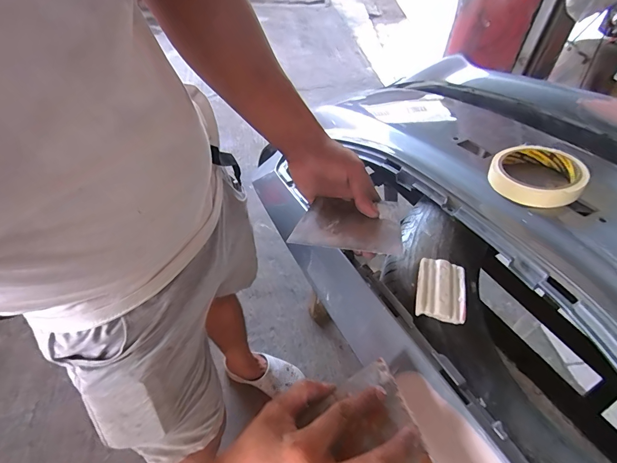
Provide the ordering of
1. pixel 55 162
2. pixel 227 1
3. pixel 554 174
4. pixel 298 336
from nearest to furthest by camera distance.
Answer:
pixel 55 162 < pixel 227 1 < pixel 554 174 < pixel 298 336

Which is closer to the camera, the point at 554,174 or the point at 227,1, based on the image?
the point at 227,1

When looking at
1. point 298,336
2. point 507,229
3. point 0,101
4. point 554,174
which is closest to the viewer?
point 0,101

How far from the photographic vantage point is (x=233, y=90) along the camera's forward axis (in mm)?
390

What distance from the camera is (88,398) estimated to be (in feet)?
1.373

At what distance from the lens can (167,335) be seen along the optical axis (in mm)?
447

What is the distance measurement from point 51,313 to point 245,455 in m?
0.272

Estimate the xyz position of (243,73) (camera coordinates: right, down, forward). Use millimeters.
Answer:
(-69, -169, 382)

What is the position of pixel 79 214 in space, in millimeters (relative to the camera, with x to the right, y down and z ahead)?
(-169, -12, 264)

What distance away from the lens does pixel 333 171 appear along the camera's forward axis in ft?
1.335

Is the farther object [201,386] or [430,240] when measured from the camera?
[201,386]

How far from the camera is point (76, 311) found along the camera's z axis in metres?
0.388

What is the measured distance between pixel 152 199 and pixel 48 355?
24.9 cm

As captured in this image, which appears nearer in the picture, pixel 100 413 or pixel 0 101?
pixel 0 101

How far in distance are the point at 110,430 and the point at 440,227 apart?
47.9cm

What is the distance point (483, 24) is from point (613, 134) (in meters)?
0.894

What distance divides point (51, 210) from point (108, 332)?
0.213 meters

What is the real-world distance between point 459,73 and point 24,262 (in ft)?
3.016

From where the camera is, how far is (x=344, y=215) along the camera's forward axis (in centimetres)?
42.1

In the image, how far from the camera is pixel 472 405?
311 mm

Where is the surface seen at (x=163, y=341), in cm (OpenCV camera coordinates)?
(-18.0, 13.6, 44.3)

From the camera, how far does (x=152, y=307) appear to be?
429 millimetres

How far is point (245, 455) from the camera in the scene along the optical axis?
10.48 inches
